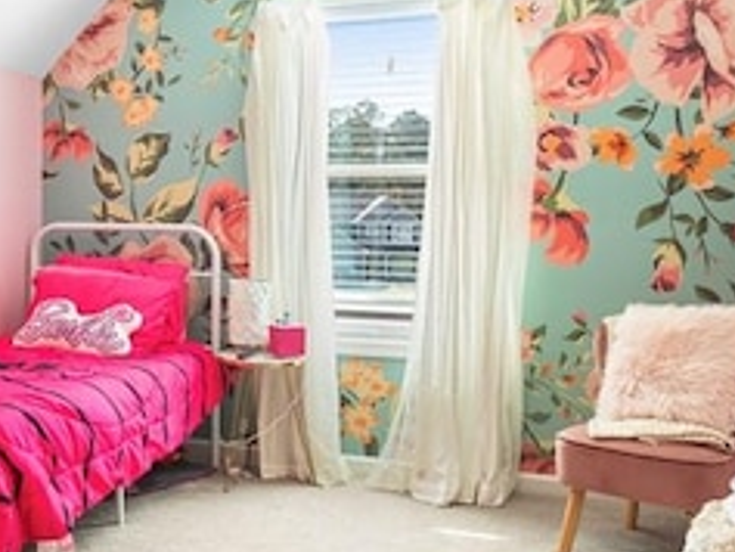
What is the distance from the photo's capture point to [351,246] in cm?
453

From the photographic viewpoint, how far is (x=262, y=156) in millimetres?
4360

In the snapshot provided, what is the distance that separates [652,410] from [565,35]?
152 centimetres

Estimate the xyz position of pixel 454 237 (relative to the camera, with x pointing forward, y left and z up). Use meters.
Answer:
(4.19, -0.32, 0.16)

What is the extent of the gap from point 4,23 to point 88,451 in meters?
2.06

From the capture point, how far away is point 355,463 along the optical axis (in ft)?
14.5

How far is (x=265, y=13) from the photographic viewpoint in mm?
4354

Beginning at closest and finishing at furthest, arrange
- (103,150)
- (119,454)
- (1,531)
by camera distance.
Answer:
(1,531), (119,454), (103,150)

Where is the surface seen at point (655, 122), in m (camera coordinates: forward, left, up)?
(4.11, -1.06, 0.59)

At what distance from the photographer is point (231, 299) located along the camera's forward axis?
4.35 m

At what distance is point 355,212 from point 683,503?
1.84m

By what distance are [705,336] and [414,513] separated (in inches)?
47.8

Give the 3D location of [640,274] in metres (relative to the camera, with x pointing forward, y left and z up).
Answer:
(4.17, -1.01, 0.01)

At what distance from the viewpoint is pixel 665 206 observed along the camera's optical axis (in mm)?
4134

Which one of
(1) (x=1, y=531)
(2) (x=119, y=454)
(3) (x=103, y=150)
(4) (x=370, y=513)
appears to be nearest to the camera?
(1) (x=1, y=531)

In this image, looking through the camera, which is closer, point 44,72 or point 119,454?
point 119,454

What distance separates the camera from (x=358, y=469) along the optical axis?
4420 millimetres

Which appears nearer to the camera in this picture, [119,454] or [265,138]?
[119,454]

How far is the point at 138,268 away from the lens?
172 inches

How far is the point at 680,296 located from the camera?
4.14 meters

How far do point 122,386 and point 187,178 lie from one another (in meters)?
1.35

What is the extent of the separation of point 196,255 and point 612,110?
183 centimetres
